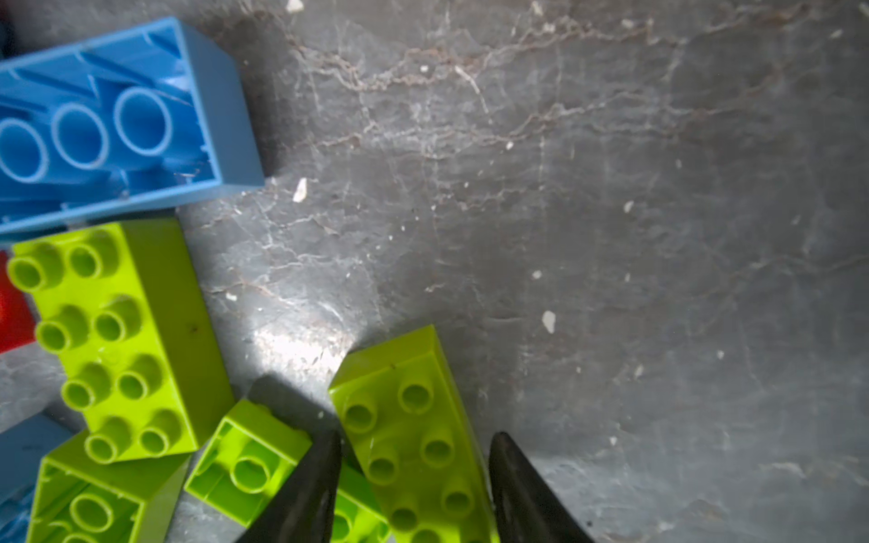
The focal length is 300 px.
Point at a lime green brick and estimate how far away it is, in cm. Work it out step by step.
Pixel: (110, 278)
Endpoints: (87, 228), (160, 456)
Apparent size = √((160 − 87)² + (456 − 228)²) = 239 px
Actual size ≈ 6.2 cm
Depth = focal length × actual size / apparent size = 300 × 6.2 / 239 = 7.8 cm
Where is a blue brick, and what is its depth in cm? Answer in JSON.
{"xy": [125, 123], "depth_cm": 7.0}
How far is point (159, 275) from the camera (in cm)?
8.6
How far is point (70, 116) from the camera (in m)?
0.071
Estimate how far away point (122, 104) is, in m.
0.069
